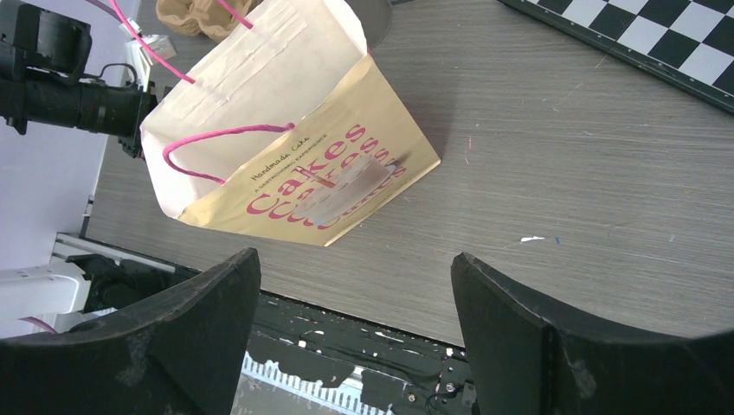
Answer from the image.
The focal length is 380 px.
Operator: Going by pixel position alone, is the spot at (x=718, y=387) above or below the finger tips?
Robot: below
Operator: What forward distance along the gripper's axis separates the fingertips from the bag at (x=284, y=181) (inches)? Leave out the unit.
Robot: 6.0
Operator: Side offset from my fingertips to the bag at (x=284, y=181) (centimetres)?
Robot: 6.6 to the left
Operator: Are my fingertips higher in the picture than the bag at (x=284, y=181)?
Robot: no
